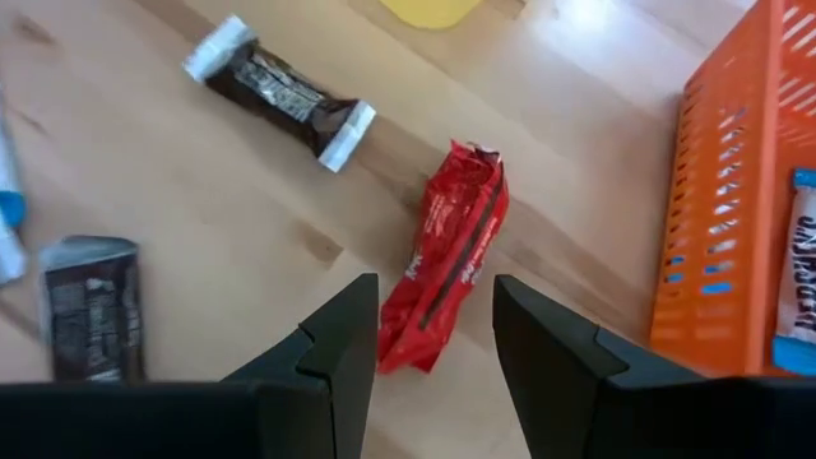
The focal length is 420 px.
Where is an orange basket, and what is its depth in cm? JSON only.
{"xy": [740, 205], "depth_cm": 12.8}
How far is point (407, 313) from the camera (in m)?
0.137
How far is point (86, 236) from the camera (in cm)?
14.5
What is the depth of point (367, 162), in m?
0.168
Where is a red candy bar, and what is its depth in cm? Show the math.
Location: (445, 270)
Edges: (404, 367), (485, 149)
Apparent size = sqrt((485 - 404)^2 + (367 - 149)^2) = 233 px
Physical size: about 8.1 cm
Distance from the camera = focal length * physical size / apparent size = 420 * 8.1 / 233 = 14.6 cm
